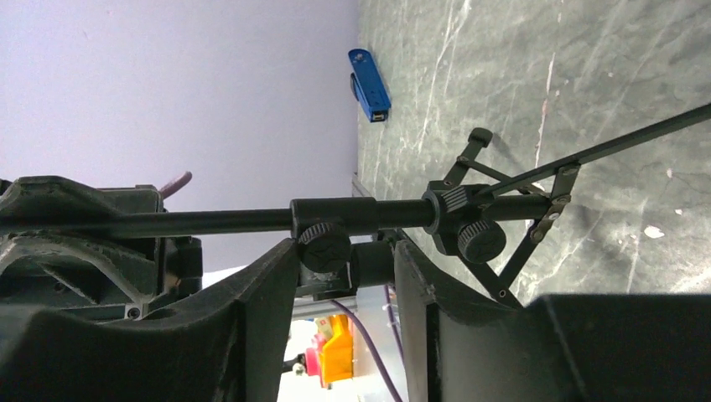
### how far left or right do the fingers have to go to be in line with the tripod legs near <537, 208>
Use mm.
That's 96 millimeters to the right.

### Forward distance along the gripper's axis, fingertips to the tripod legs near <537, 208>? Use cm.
3.6 centimeters along the approach axis.

